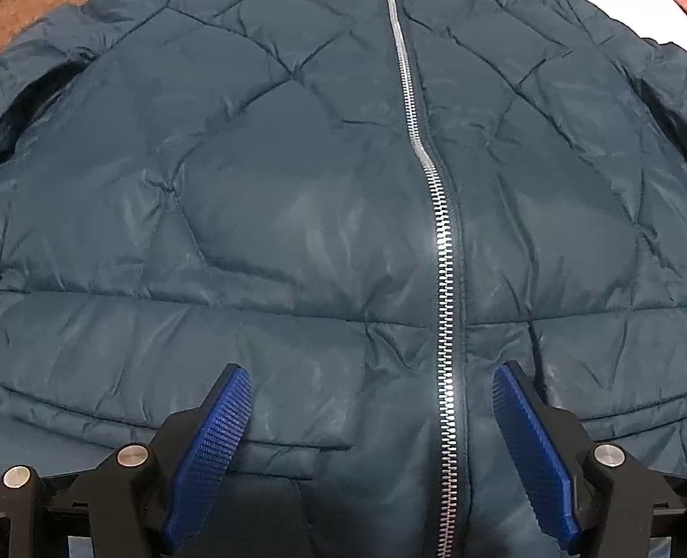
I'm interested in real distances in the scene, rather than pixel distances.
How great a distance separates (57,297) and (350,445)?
0.126 metres

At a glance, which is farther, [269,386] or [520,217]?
[520,217]

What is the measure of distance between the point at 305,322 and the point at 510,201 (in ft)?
0.350

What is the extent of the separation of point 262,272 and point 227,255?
1.5cm

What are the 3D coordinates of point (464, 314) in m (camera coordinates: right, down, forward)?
(0.047, 0.014, 0.161)

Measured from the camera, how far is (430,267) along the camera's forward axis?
0.535 feet

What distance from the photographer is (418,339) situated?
155 mm

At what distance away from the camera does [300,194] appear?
16.8 cm

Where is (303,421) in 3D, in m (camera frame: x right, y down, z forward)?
(-0.013, 0.047, 0.136)

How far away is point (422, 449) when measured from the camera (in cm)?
14.3

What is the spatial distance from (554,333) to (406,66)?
0.573ft

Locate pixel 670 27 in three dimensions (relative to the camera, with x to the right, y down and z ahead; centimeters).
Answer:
(41.7, -32.3, 35.7)

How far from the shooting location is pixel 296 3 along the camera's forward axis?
259 mm

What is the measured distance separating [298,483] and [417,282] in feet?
0.281

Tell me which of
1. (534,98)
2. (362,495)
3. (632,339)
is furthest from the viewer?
(534,98)

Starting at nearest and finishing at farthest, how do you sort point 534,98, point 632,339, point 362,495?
point 362,495 < point 632,339 < point 534,98

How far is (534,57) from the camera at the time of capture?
248 millimetres

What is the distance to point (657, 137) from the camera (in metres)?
0.231

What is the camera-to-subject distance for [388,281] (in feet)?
0.522

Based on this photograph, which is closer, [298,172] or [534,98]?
[298,172]

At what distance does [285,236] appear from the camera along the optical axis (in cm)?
16.1

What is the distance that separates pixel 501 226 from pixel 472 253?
0.066ft

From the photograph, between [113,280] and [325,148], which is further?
[325,148]
